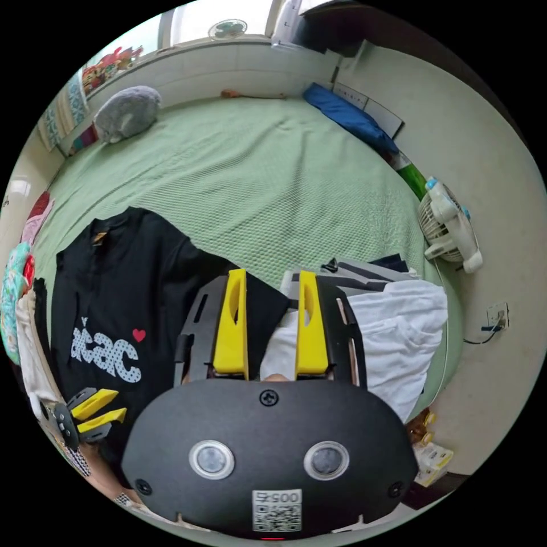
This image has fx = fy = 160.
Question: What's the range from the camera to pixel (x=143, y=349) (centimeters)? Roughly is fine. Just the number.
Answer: 17

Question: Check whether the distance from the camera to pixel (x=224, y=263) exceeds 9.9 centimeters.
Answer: Yep.

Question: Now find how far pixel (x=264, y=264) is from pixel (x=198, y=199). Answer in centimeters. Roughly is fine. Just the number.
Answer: 18

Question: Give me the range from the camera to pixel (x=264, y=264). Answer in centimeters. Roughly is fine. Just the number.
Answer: 23

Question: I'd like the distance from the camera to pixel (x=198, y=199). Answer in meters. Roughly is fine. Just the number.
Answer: 0.26

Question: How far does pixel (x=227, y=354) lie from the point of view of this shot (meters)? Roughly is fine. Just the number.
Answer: 0.06

